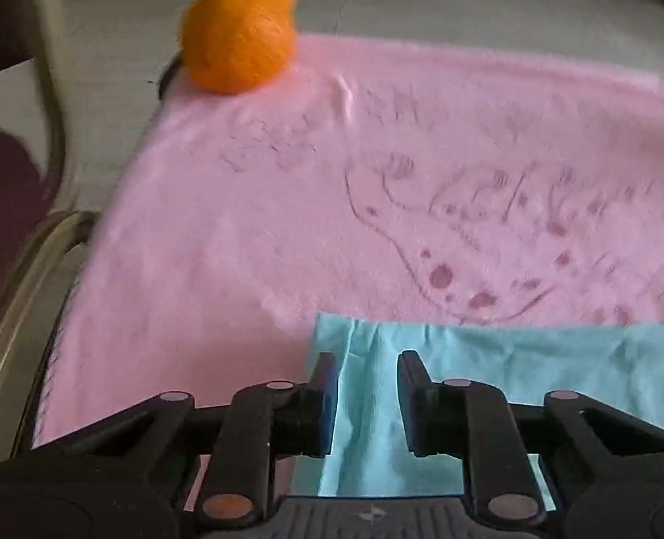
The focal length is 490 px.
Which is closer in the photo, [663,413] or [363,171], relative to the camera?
[663,413]

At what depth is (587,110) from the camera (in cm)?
38.8

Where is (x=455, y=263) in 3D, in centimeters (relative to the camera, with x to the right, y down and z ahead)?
(7.3, -0.3, 28.4)

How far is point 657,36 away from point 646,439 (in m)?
2.04

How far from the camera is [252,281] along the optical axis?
27.6 cm

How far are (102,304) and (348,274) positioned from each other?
146 millimetres

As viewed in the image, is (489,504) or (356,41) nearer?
(489,504)

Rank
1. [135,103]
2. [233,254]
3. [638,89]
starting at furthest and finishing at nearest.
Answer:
[135,103] → [638,89] → [233,254]

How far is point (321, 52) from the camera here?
1.413 feet

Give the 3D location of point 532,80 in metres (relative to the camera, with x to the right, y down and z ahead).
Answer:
(0.189, -0.180, 0.414)

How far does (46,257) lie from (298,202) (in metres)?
0.17

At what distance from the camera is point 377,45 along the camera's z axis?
44.0 cm

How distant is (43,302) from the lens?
0.28 m

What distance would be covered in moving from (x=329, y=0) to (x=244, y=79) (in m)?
1.27

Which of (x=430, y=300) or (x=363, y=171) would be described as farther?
(x=363, y=171)

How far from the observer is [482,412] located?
8.6cm

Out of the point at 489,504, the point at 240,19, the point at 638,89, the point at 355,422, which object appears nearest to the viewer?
the point at 489,504

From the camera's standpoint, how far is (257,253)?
11.37 inches

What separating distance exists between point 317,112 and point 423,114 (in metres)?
0.09

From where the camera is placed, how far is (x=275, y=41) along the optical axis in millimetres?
355

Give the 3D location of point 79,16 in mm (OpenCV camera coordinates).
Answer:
(-978, -935, 1491)

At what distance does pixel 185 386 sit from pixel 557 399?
19.3 centimetres

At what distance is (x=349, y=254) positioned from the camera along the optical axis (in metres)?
0.29
